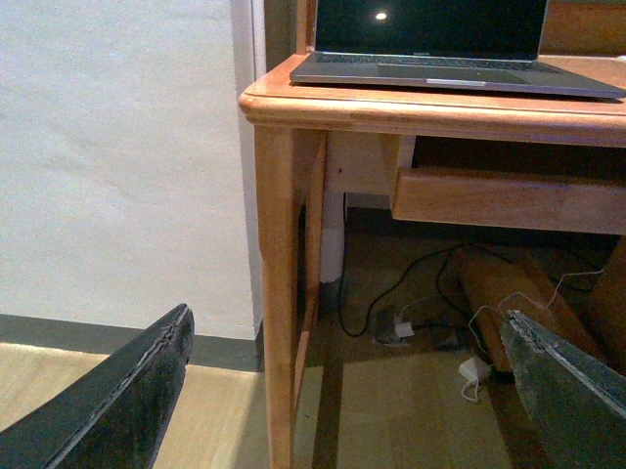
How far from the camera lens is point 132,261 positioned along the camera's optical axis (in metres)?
0.809

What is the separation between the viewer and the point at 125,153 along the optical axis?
680mm

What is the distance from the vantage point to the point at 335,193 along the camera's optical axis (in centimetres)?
93.1

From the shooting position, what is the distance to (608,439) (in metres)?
0.070

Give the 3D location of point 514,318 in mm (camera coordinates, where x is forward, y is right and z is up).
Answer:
(97, 51, -20)

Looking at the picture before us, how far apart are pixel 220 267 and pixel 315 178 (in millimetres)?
277

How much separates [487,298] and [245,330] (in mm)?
687

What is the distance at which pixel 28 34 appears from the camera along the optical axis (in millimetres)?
589

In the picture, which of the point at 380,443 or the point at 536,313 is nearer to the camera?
the point at 380,443

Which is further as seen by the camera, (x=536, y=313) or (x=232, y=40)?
(x=536, y=313)

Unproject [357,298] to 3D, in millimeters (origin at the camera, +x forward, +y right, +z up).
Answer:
(1235, 142, -185)

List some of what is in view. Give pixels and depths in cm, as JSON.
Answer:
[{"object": "white adapter", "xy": [474, 371], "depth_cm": 98.2}, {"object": "desk leg", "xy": [278, 293], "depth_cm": 44.9}]

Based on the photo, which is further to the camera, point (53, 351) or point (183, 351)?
point (53, 351)

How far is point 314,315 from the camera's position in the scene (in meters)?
1.061

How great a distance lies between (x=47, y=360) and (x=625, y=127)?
1183 mm

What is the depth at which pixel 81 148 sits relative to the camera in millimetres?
681

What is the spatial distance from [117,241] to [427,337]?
2.736 ft

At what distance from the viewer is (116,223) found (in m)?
0.761
